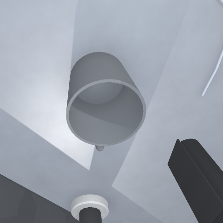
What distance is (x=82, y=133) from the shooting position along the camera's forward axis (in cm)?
21.4

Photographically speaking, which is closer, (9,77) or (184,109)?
(9,77)

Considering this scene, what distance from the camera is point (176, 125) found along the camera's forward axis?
1.135ft

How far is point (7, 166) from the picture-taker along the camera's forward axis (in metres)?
0.343

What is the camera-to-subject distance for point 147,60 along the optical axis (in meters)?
0.272

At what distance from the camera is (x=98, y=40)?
24.6cm

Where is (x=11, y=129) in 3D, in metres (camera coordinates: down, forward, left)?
(0.032, 0.297, 0.177)

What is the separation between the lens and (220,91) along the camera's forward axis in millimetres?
320

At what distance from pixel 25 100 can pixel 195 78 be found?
264mm

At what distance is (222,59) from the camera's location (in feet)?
0.953

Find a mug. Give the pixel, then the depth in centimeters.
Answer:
(103, 101), 29.3 centimeters

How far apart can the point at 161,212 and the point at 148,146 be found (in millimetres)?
243

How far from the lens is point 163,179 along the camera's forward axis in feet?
1.401

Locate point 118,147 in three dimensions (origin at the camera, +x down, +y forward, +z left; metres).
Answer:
(0.069, 0.356, -0.011)

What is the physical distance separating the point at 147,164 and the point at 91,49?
26.1 cm

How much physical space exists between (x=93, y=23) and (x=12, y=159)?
289 mm
